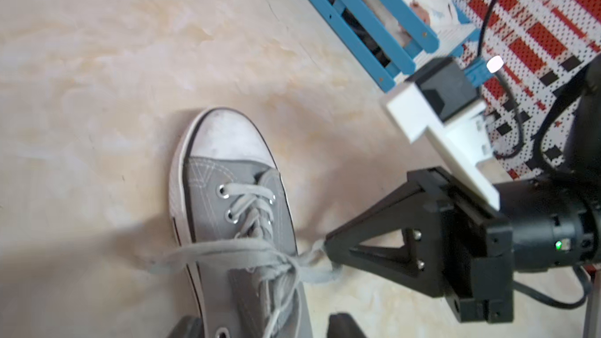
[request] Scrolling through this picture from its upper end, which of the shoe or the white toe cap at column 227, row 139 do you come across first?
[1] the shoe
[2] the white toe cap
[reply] [2] the white toe cap
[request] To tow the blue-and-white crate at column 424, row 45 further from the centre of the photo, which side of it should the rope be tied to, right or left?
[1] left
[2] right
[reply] [2] right
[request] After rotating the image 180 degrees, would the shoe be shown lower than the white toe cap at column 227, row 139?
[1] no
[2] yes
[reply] [1] no
